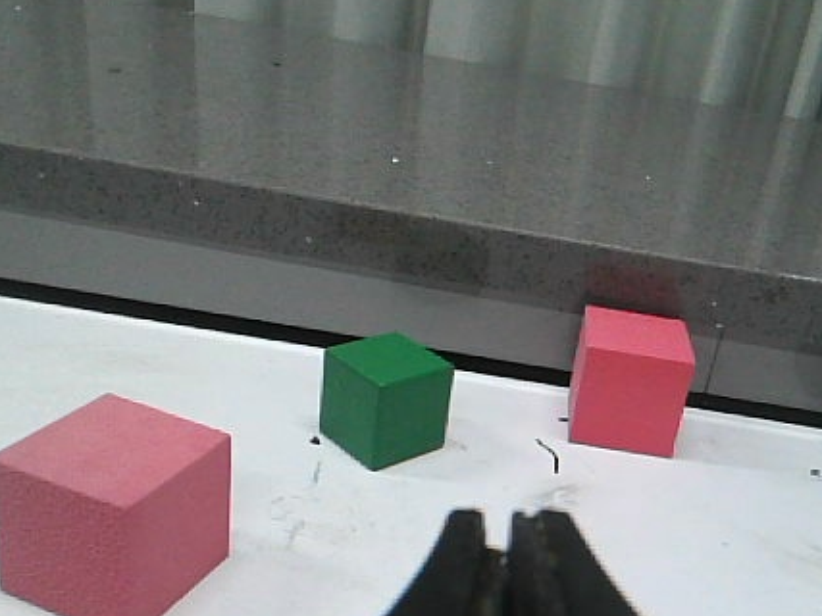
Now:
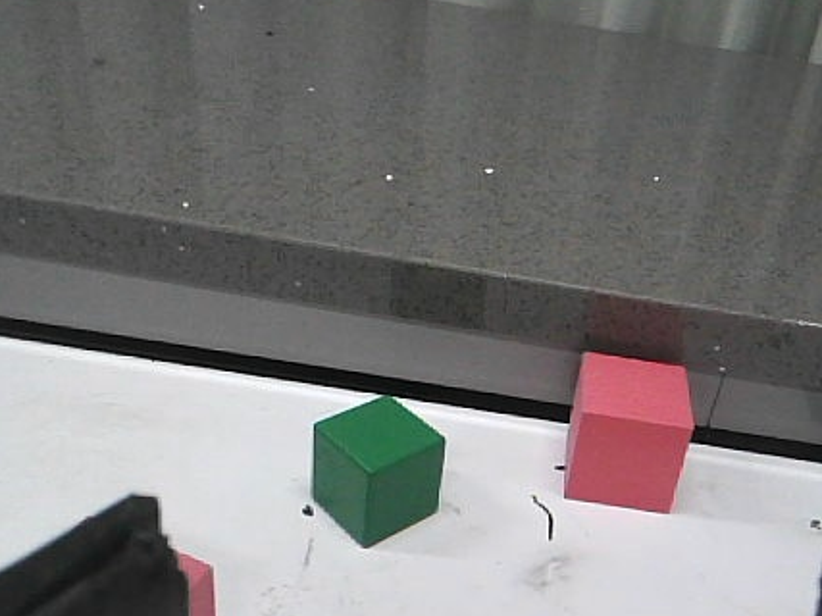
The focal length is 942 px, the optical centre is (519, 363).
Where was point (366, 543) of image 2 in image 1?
[374, 468]
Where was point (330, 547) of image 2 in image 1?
[338, 469]
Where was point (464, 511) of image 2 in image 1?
[471, 448]
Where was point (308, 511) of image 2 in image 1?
[316, 441]
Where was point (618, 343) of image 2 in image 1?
[619, 300]
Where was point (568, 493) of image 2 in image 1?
[573, 438]
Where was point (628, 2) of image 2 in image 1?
[613, 60]
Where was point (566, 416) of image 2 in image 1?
[567, 378]
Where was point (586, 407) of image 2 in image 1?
[590, 343]
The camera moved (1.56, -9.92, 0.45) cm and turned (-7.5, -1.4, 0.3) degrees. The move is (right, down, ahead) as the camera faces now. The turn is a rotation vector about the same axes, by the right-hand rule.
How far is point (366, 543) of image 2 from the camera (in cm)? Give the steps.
Same point in image 1: (374, 468)
Lens distortion: small
With the camera's turn undone = (374, 468) rotated by (7.5, 1.4, -0.3) degrees = (399, 345)
Parallax in y = 345 - 543 = -198 px
Pixels from centre = 345 - 363 = -18 px
Depth = (focal length · move down - pixels from centre · move ahead) / parallax = (942 · (-9.92) - (-18) · 0.45) / (-198) = (-9344.64 - (-8.1)) / (-198) = -9336.54 / (-198) = 47.2 cm
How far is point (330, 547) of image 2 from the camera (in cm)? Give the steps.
Same point in image 1: (338, 469)
Lens distortion: small
With the camera's turn undone = (338, 469) rotated by (7.5, 1.4, -0.3) degrees = (363, 346)
Parallax in y = 346 - 547 = -201 px
Pixels from centre = 346 - 363 = -17 px
Depth = (focal length · move down - pixels from centre · move ahead) / parallax = (942 · (-9.92) - (-17) · 0.45) / (-201) = (-9344.64 - (-7.65)) / (-201) = -9336.99 / (-201) = 46.5 cm
